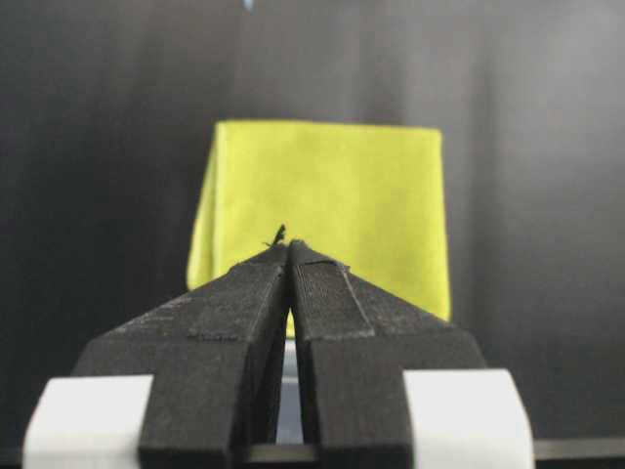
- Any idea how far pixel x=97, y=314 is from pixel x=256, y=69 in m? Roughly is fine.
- About 0.20m
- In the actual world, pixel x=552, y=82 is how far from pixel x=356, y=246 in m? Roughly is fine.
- About 0.19m
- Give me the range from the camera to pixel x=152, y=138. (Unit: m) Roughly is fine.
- About 0.43m
